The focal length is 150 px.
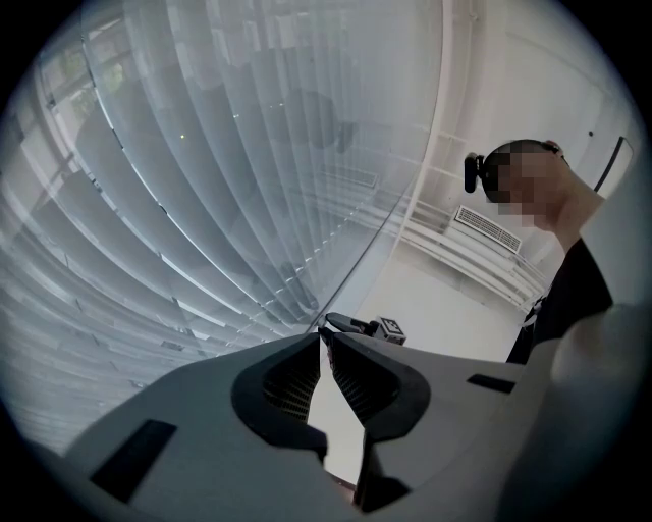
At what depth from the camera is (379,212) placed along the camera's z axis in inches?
16.67

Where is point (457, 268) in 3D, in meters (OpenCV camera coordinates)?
(1.383, 0.083, 1.338)

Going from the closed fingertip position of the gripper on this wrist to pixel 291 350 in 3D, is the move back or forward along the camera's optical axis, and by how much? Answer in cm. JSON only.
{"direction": "back", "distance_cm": 3.1}

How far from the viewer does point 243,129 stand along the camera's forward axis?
0.078m

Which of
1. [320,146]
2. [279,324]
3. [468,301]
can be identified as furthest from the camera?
[468,301]

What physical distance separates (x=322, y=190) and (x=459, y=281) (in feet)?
6.388

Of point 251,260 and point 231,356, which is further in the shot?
point 251,260

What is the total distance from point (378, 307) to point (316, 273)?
4.097ft

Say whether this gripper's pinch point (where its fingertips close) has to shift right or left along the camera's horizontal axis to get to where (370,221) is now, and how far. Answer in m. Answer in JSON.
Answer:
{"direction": "right", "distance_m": 0.105}

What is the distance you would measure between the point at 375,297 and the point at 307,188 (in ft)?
4.589

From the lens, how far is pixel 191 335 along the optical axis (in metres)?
0.111

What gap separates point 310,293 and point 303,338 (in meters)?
0.180

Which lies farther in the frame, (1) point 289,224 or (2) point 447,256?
(2) point 447,256

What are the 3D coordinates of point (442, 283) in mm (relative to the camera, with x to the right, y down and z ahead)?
(1229, 247, 1404)

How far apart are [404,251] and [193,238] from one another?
1.888 meters

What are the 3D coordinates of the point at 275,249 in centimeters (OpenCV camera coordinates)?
(-5.5, -1.2, 16.0)

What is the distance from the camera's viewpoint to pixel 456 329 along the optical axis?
1.129 meters

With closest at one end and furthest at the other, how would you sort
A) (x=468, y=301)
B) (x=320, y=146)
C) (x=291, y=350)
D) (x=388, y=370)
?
1. (x=388, y=370)
2. (x=291, y=350)
3. (x=320, y=146)
4. (x=468, y=301)

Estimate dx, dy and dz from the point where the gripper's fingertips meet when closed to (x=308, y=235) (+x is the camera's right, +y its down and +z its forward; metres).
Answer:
(-0.032, -0.087, 0.085)

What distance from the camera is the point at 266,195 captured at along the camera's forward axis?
0.121 meters

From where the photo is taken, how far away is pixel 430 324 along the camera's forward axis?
3.922ft

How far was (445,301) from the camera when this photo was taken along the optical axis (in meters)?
1.299

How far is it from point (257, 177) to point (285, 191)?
33 millimetres

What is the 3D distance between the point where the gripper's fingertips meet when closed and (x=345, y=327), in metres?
0.237

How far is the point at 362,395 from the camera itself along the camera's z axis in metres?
0.074

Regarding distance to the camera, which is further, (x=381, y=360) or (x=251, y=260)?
(x=251, y=260)

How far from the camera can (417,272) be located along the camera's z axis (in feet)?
4.959
